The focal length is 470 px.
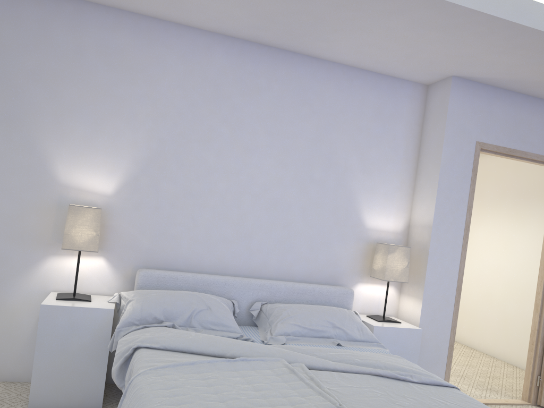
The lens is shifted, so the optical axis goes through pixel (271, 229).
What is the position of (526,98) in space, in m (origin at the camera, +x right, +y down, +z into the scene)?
(2.03, -1.05, 3.75)

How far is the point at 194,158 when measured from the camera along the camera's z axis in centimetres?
330

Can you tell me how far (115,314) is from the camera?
3.19 m

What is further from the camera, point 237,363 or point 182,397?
point 237,363

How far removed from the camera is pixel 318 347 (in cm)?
265

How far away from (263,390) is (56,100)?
2.29m

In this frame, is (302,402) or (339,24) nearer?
(302,402)

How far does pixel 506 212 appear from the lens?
18.4 feet

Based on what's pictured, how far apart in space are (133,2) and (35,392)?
7.99 ft

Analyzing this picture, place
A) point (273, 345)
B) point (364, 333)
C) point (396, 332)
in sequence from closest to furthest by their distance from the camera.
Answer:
point (273, 345)
point (364, 333)
point (396, 332)

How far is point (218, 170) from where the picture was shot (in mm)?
3350

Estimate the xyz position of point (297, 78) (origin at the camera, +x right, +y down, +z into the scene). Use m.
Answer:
(0.19, -1.12, 3.49)

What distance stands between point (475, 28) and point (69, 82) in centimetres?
251

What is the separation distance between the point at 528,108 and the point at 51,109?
355 cm

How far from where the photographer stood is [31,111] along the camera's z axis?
298 cm

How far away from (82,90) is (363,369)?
2437 mm

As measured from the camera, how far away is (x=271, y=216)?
3487 mm

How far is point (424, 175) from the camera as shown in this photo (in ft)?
12.2

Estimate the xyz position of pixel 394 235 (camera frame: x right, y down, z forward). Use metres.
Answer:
(0.99, 0.05, 3.80)

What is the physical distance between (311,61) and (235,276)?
1697 millimetres

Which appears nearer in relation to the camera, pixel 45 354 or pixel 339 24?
pixel 45 354

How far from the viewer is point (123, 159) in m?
3.16

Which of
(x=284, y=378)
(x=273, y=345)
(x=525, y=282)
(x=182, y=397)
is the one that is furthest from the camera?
(x=525, y=282)
